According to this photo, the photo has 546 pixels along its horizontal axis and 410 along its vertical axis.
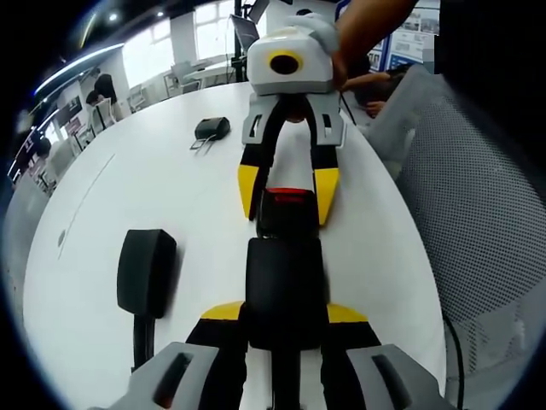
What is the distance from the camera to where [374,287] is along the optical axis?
127mm

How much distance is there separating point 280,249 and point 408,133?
0.903ft

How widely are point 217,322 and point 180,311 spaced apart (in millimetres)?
65

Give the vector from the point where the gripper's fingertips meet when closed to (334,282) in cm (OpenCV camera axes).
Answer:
(3.8, -0.9, 1.6)

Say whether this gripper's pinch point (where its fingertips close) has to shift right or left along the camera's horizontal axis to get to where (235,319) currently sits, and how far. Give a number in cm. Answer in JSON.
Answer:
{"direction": "left", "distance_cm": 2.8}

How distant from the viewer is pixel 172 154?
241 millimetres

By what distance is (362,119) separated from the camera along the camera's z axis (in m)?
0.68

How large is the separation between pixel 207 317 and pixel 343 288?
100 mm

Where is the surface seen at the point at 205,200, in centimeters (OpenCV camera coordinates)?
(-8.2, -2.0, 18.1)

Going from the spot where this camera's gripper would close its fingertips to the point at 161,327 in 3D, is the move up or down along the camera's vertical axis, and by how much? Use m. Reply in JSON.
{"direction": "down", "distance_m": 0.031}

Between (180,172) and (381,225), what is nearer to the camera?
(381,225)

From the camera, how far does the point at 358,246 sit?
5.87 inches

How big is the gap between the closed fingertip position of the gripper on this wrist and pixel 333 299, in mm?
37

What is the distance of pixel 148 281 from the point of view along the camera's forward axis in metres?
0.10

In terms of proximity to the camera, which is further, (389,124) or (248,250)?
(389,124)

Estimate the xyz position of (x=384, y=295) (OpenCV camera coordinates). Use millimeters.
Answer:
(84, 63, 122)

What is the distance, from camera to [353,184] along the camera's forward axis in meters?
0.20

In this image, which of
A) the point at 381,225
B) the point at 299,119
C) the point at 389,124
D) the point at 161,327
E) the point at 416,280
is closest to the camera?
the point at 161,327

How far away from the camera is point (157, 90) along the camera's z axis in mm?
2691

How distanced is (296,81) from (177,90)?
471.2cm

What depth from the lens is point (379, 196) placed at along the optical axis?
0.604 ft

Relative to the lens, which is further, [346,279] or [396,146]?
[396,146]

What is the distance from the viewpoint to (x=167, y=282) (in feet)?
0.41

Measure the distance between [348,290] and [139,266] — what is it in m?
0.17

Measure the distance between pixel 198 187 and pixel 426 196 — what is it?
0.28 m

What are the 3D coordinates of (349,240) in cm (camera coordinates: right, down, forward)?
(6.0, 2.0, 15.3)

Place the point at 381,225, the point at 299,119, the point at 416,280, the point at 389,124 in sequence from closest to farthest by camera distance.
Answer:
the point at 416,280
the point at 381,225
the point at 299,119
the point at 389,124
